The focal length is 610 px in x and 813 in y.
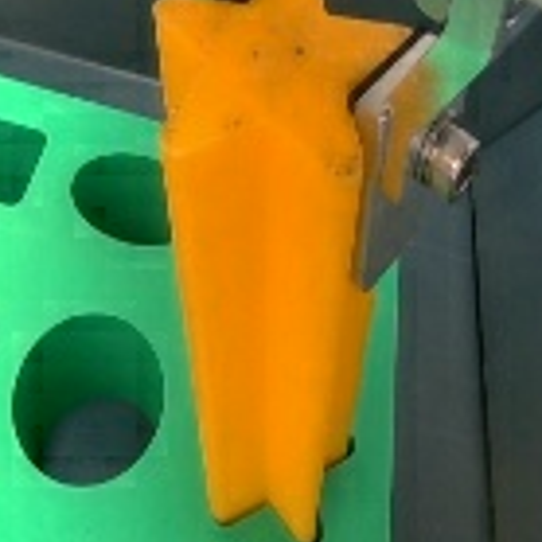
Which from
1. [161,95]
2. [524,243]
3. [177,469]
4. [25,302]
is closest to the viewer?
[177,469]

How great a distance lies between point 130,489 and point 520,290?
207mm

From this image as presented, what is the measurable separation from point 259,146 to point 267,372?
5.4 cm

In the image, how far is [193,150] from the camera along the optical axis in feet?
0.355

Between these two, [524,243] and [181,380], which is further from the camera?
[524,243]

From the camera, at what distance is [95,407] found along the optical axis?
25.8 cm

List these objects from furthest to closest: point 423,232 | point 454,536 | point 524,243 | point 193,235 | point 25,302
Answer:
point 423,232 > point 524,243 > point 454,536 > point 25,302 > point 193,235

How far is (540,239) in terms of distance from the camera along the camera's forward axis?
309 mm

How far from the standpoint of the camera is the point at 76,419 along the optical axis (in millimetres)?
255

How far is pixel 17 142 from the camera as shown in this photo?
27.8 centimetres

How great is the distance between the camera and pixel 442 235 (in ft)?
1.135

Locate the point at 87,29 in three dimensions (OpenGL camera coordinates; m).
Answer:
(-0.110, 0.109, -0.370)

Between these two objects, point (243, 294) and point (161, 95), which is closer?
point (243, 294)

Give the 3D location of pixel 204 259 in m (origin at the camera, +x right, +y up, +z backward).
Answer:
(-0.013, 0.002, -0.125)

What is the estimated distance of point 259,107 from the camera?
0.371 feet

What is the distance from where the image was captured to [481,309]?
31.6cm

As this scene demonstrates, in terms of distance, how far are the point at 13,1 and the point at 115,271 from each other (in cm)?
19.4

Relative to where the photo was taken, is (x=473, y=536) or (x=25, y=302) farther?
(x=473, y=536)

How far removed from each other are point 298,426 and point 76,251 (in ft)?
0.412

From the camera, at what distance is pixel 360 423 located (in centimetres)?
22.6

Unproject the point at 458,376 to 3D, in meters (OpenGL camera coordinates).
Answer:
(0.094, -0.040, -0.302)

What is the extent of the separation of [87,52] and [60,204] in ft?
0.481

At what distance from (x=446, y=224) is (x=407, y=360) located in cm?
7.9
